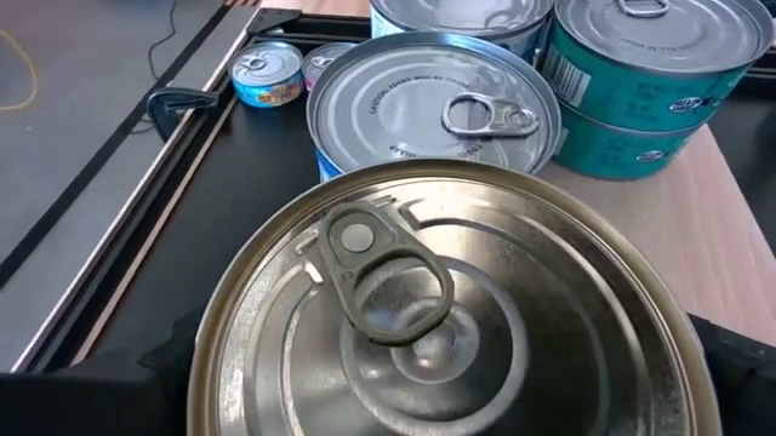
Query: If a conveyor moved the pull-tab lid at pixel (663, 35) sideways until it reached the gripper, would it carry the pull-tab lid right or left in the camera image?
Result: left
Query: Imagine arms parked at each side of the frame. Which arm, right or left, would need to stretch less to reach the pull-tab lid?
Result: right
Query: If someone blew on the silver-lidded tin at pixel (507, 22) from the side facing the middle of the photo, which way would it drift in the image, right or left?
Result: right
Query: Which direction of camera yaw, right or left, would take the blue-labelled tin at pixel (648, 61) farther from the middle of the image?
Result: left
